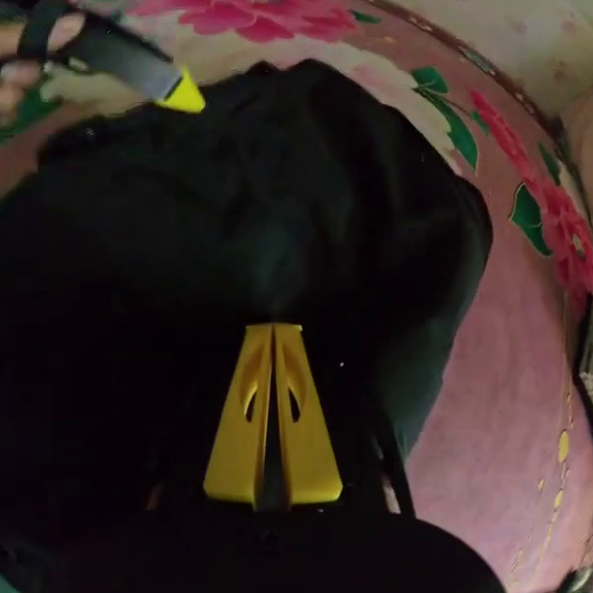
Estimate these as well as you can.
How do the spot at (452,471) and the spot at (492,381) compare, which is closer to the camera?
a. the spot at (452,471) b. the spot at (492,381)
-> a.
How do the spot at (470,320) and the spot at (443,439) compare, which is closer to the camera?
a. the spot at (470,320) b. the spot at (443,439)
-> b.
How do the spot at (485,512) and the spot at (429,120) compare, which is closer to the camera?
a. the spot at (429,120) b. the spot at (485,512)
-> b.
What's the range from the camera to the spot at (458,384)?
a. 11.8 inches b. 6.1 inches c. 3.1 inches d. 1.6 inches
-> a.
